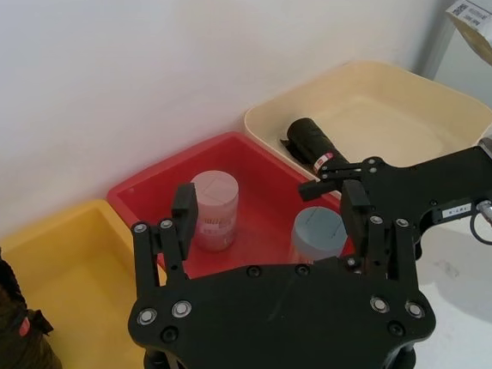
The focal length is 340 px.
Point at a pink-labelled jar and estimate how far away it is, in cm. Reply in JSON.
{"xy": [217, 189], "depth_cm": 34.3}
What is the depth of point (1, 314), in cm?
19.5
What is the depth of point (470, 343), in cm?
33.7
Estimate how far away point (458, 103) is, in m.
0.571
